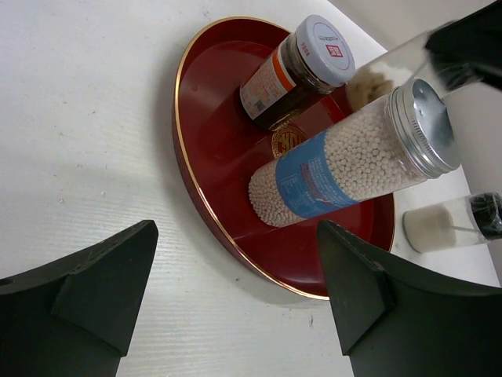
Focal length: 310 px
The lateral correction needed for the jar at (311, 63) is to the right.
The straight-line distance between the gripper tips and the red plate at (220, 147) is 0.13 metres.
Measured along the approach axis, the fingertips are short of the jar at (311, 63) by 0.14 metres.
